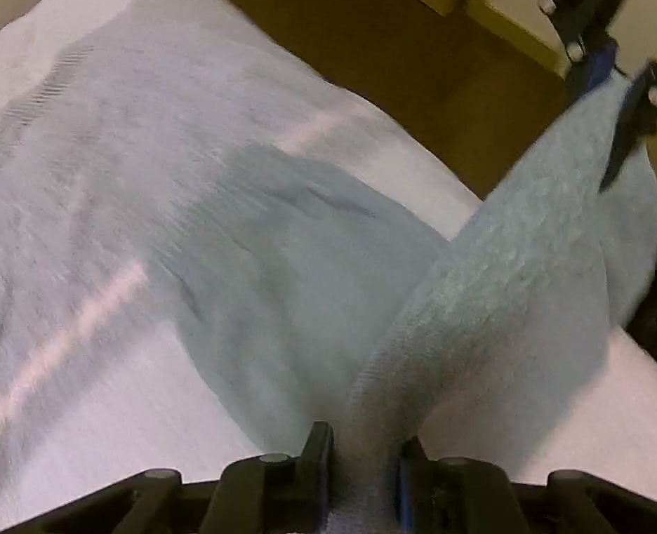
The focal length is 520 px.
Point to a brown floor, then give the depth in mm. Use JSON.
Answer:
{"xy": [366, 12], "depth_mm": 1370}

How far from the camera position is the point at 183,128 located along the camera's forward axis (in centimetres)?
48.2

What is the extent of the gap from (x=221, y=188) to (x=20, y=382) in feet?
0.821

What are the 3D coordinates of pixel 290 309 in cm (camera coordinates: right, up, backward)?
(-3.0, -3.2, -40.5)

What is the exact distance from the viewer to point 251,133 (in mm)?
472

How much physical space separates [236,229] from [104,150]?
0.170 metres

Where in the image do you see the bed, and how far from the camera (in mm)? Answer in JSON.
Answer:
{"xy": [28, 315], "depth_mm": 420}

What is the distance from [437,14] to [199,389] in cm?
132.7

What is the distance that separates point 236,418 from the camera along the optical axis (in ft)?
1.279

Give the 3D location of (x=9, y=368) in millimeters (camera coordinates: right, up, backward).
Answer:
(-290, -81, -402)

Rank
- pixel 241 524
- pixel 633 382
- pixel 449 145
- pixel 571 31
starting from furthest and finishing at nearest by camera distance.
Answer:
pixel 449 145
pixel 633 382
pixel 571 31
pixel 241 524

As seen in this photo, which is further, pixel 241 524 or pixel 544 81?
pixel 544 81

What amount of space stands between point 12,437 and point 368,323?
32.5 centimetres

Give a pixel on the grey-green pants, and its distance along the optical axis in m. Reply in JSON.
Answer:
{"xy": [303, 258], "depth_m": 0.420}

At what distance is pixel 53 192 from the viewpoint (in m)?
0.465

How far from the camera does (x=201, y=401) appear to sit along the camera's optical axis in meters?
0.395

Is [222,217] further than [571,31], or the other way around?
[222,217]

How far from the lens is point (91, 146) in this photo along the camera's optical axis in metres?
0.481

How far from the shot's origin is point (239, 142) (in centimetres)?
47.2

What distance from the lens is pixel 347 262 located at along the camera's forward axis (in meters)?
0.410
